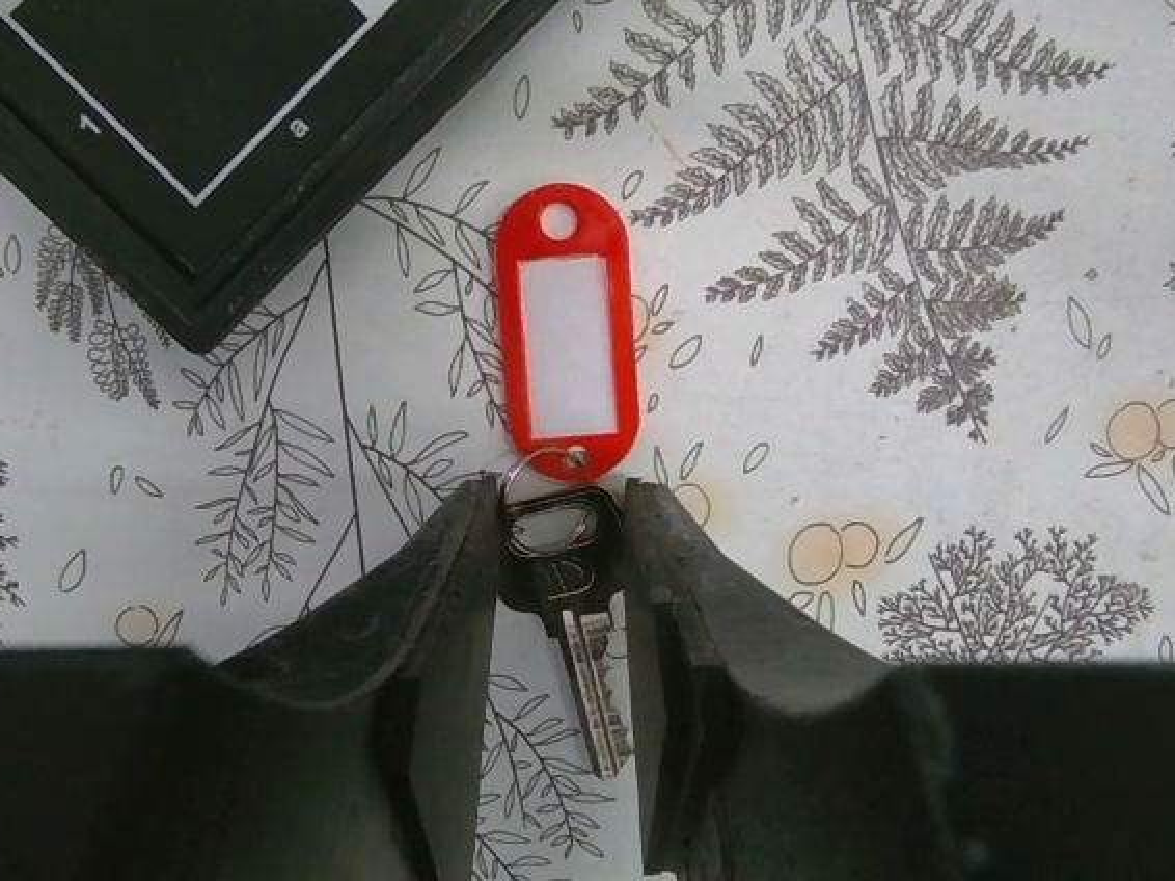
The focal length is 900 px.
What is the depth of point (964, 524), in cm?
15.6
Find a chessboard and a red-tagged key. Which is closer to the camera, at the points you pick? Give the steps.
Chessboard: at (194, 48), depth ≈ 12.3 cm
Red-tagged key: at (559, 237), depth ≈ 14.8 cm
Compare the depths: 12.3 < 14.8
Closer: chessboard
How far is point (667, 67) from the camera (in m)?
0.146
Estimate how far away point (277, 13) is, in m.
0.123
